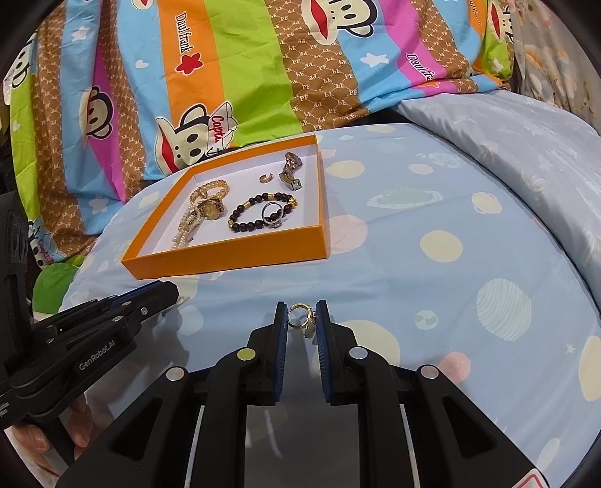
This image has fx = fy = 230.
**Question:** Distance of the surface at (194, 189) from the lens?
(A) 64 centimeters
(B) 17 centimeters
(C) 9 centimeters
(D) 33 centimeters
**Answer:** D

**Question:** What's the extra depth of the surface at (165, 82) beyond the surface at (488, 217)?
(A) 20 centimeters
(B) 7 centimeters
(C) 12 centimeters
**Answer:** A

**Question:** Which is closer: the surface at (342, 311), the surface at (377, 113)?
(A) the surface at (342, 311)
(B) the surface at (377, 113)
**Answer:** A

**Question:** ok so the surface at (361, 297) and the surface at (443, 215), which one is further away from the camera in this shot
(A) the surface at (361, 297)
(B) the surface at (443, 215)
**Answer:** B

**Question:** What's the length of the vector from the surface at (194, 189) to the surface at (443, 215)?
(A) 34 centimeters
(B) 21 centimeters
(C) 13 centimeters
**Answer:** A

